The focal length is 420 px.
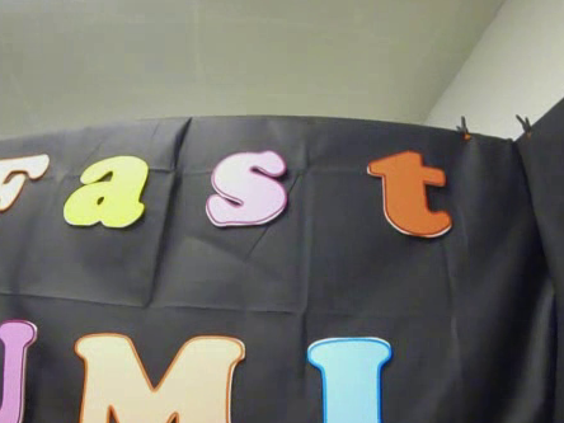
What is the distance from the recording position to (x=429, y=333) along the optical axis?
2.407ft

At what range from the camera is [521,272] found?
80.3 cm

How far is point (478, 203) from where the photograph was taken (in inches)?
36.64

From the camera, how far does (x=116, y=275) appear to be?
32.15 inches

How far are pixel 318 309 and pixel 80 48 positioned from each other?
2.21 m

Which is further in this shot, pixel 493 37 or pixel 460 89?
pixel 460 89

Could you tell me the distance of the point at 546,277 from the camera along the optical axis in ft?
2.63

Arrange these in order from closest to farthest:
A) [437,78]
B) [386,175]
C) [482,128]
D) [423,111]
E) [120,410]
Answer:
[120,410] → [386,175] → [482,128] → [437,78] → [423,111]

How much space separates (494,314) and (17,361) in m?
1.02

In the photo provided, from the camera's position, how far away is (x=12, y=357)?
673mm

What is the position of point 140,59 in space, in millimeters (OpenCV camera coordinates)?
(-795, -1062, 2136)

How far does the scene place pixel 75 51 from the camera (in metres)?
2.01

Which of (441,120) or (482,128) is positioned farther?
(441,120)

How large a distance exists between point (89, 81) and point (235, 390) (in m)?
2.35

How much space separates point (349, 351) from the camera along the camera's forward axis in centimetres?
71.5

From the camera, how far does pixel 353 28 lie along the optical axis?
1965mm

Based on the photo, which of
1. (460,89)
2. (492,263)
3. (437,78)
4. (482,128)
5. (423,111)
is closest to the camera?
(492,263)

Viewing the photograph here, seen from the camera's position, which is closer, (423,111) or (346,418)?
(346,418)

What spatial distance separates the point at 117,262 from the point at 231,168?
0.38m

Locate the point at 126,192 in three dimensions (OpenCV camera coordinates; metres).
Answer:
(-0.382, -0.070, 0.963)

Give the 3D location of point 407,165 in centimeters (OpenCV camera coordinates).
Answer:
(31.4, -14.5, 100.6)

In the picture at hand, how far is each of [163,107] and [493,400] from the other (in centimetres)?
251.1

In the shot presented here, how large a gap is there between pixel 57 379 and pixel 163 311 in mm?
277
